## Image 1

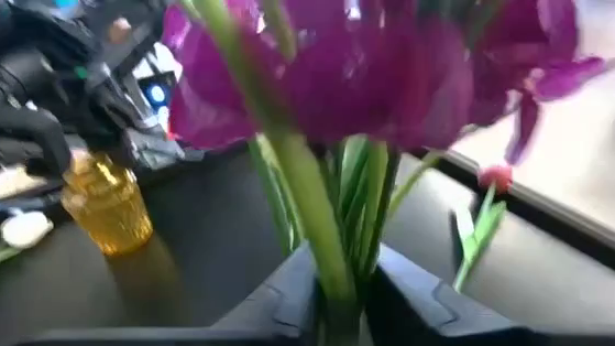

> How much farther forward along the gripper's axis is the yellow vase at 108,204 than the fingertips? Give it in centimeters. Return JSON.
{"estimate_cm": 24.8}
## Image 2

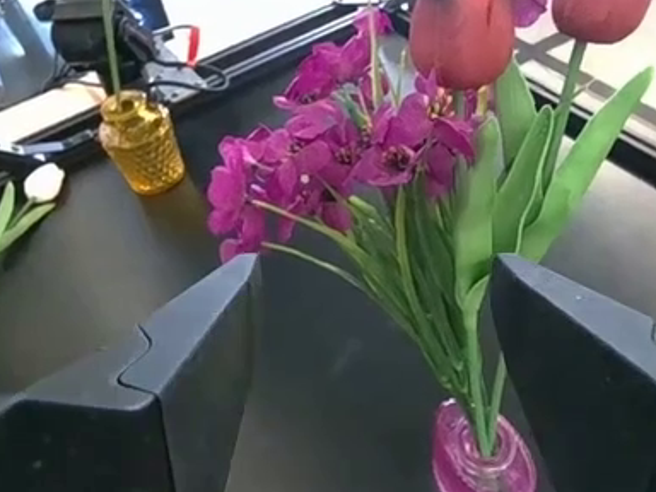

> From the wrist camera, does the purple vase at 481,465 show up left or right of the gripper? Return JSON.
{"estimate": "right"}
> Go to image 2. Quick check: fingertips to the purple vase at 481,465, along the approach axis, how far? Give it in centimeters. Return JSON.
{"estimate_cm": 13.2}
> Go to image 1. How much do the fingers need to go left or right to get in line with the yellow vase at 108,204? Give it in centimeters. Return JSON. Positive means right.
{"right_cm": -22.6}
